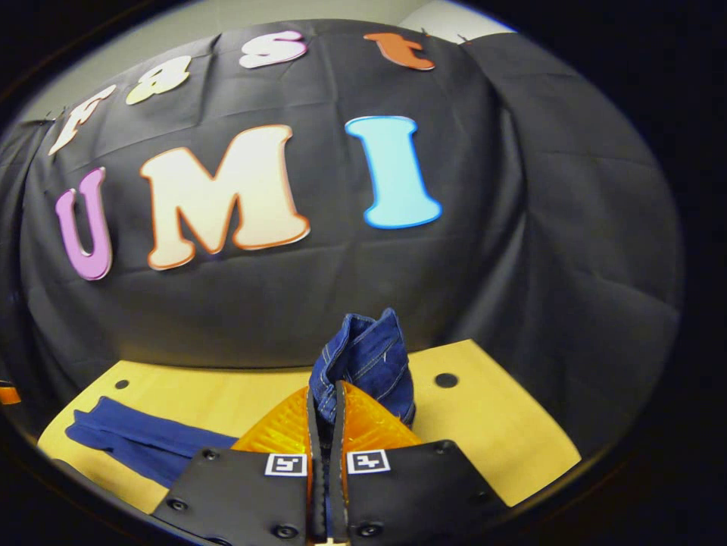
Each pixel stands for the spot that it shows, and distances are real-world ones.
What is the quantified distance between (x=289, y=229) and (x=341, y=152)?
0.207m

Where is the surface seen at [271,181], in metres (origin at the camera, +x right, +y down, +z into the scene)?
(-0.169, -0.200, 0.409)

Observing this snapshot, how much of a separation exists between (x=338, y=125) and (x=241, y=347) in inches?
23.98

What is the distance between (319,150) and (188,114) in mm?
351

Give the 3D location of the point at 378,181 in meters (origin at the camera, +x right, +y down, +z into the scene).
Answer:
(0.035, -0.207, 0.456)

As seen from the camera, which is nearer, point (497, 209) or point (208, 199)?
point (208, 199)

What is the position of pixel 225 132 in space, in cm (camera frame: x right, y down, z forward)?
(-26.9, -33.9, 36.1)

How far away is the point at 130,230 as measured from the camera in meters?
0.354

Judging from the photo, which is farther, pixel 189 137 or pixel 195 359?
pixel 195 359

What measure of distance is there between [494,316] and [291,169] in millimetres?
611

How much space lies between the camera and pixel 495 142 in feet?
1.641

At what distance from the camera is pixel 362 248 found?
19.09 inches

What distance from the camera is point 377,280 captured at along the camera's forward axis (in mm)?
513

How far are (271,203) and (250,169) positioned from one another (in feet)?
0.304

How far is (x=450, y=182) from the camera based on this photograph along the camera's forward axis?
1.600 ft

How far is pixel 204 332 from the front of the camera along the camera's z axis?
18.56 inches

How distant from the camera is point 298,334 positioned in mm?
514

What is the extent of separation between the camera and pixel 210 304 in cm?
45.6

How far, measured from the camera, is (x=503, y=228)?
1.798 feet

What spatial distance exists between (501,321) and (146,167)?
0.966m
